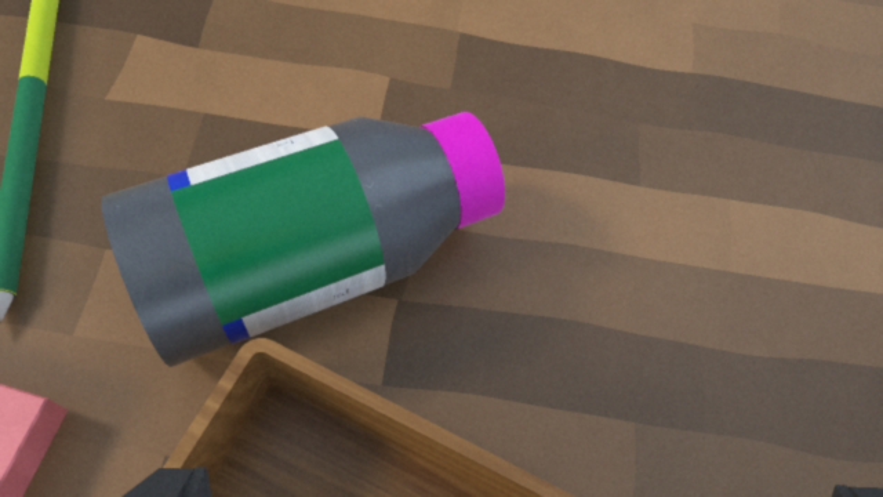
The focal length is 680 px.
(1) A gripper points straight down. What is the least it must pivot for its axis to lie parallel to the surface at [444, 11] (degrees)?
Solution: approximately 90 deg
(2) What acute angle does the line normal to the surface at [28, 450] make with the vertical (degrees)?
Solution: approximately 89 deg
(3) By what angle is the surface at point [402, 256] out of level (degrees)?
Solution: approximately 71 deg
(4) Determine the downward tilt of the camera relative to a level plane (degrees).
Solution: approximately 64 deg
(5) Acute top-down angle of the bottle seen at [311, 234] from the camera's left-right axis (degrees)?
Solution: approximately 25 deg
